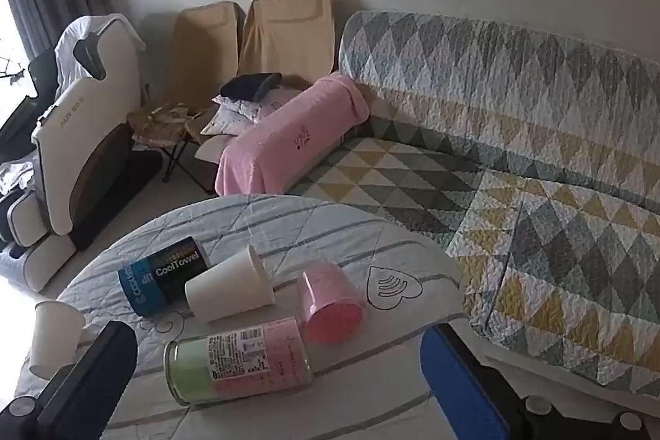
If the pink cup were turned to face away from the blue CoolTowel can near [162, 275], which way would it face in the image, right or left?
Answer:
right
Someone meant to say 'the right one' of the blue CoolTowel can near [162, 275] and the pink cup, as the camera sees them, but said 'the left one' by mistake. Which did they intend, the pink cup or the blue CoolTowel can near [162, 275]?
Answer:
the pink cup
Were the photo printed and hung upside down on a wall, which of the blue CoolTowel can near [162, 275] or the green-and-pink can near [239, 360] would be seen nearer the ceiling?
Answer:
the green-and-pink can
